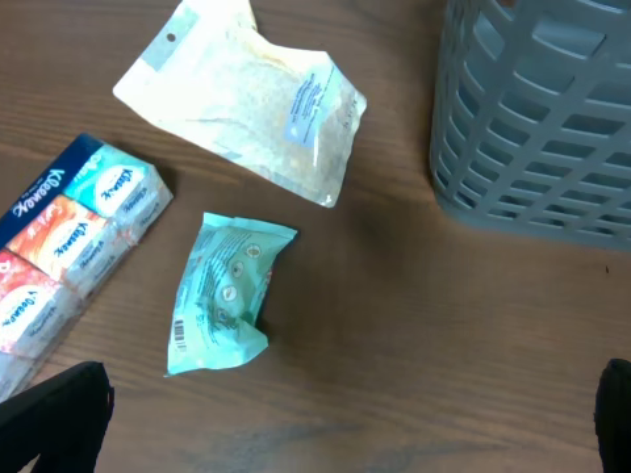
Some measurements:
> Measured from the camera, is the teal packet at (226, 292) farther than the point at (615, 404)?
Yes
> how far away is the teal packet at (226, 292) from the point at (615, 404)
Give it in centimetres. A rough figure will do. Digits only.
26
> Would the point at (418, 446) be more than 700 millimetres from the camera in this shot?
No
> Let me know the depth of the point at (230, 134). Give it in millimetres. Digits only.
396
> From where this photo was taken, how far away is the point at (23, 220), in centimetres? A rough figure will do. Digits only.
30
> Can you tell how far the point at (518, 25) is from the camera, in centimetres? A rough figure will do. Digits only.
18
